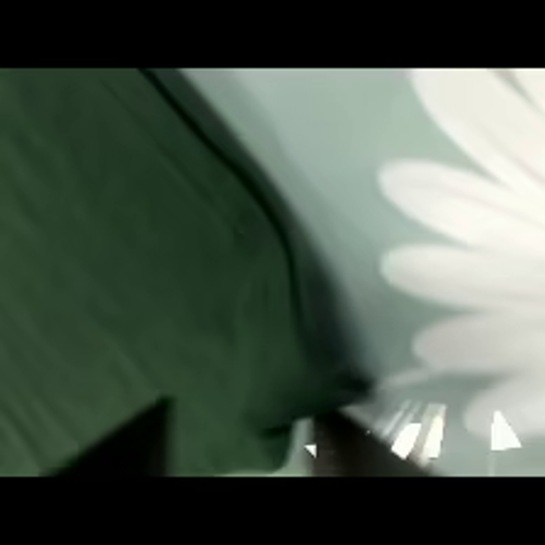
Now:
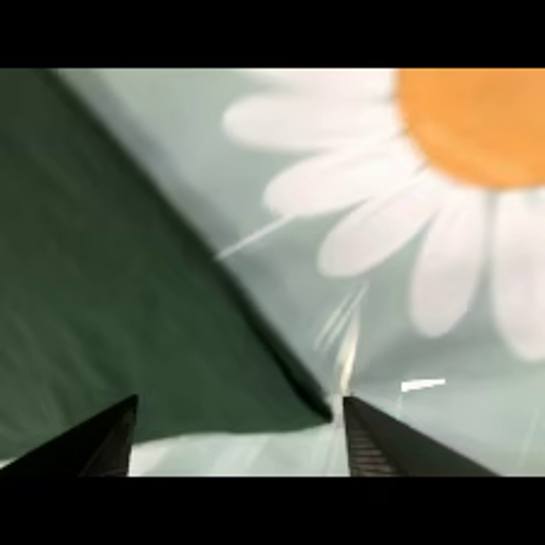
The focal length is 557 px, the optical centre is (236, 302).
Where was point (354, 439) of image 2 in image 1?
on the gripper
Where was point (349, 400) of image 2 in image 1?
on the gripper
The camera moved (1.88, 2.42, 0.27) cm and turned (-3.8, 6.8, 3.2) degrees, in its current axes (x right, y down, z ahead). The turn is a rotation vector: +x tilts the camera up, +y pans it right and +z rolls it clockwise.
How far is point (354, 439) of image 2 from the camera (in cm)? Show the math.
In image 1: it moves with the camera, so can't triangulate
Depth by eye ~ 18.5 cm
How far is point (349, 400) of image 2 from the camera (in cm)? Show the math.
In image 1: it moves with the camera, so can't triangulate
Depth by eye ~ 19.0 cm
